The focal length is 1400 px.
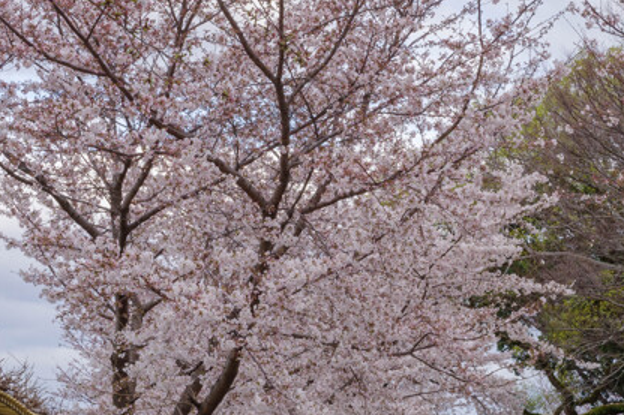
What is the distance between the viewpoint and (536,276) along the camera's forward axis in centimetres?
2920

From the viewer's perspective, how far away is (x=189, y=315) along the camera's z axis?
41.5 feet

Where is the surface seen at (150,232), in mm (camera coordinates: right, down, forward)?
(-1890, 307, 16805)

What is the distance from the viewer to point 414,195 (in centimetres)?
1468

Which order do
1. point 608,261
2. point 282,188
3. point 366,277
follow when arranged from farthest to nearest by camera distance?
point 608,261
point 366,277
point 282,188

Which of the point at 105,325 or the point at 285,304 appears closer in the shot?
the point at 285,304

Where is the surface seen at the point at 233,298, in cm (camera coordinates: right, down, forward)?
(-69, 81, 1239)

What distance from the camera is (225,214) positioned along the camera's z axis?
15.1m

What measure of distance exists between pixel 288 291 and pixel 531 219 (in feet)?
46.8

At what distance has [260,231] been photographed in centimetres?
1323

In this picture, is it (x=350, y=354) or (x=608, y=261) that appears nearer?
(x=350, y=354)

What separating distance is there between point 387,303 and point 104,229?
330 cm

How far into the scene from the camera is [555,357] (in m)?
30.2

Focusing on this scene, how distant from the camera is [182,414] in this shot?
48.2 ft

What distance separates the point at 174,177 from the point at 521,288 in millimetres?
12240

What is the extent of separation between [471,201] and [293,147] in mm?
5733

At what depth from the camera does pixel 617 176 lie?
19150 mm

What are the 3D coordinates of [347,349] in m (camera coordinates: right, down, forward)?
(0.40, 1.60, 15.71)

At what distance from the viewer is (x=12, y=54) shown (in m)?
14.2

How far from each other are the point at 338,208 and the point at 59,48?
11.4 ft

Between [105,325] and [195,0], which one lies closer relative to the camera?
[195,0]

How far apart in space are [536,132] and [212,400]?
12551 millimetres

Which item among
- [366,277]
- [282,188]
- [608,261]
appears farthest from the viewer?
[608,261]
